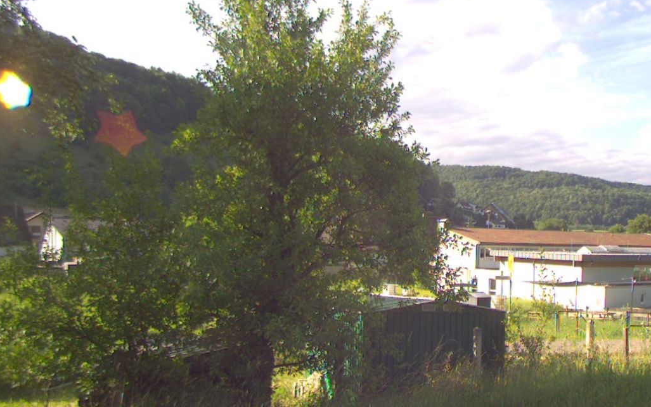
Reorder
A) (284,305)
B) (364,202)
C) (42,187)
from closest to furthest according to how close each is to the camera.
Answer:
(42,187) → (284,305) → (364,202)

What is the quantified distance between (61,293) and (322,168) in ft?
10.2

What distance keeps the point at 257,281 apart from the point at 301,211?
2.14 meters

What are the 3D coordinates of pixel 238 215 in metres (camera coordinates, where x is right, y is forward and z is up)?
(-0.91, 6.86, -0.13)

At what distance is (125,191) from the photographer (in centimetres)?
713

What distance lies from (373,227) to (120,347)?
3036 mm

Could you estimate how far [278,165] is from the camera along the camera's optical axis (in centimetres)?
745

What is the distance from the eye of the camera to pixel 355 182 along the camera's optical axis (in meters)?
7.86

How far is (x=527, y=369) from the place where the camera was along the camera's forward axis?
786 centimetres

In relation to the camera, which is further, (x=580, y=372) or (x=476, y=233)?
(x=476, y=233)

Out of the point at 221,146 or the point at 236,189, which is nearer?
the point at 236,189

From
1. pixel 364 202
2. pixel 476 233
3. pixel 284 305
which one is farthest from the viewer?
pixel 476 233

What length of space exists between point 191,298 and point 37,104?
13.3 ft

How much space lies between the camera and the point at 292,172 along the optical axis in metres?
8.19

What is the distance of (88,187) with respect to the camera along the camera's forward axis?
674 cm

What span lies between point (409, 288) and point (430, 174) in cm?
149

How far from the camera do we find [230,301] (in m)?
7.20

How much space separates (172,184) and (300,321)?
2.13m

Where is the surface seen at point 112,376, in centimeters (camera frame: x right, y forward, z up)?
(-216, 658, -172)

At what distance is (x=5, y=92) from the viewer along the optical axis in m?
8.23

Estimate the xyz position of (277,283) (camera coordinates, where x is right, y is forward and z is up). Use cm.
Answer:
(-51, 684, -83)

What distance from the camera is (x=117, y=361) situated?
672 cm

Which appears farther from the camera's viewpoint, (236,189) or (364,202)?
(364,202)
